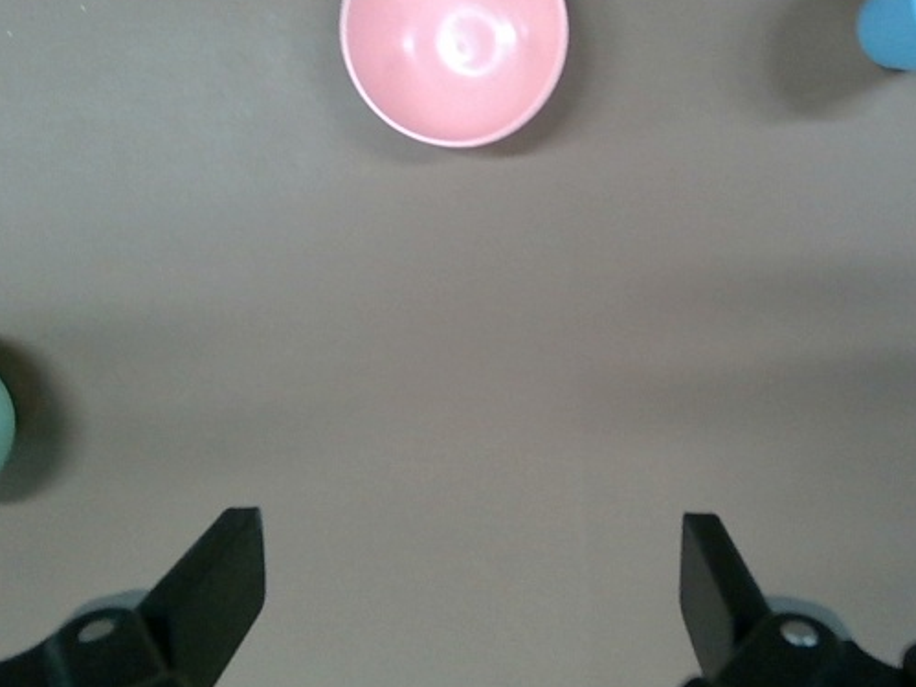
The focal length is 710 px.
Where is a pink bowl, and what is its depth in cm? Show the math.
Pixel: (454, 8)
Endpoints: (342, 28), (568, 28)
Size in pixels = 568 - 342 = 226 px
Physical size ≈ 13.7 cm
Depth = focal length × physical size / size in pixels = 710 × 13.7 / 226 = 43.0 cm
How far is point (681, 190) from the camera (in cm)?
48.2
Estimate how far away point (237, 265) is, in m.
0.507
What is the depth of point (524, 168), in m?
0.485
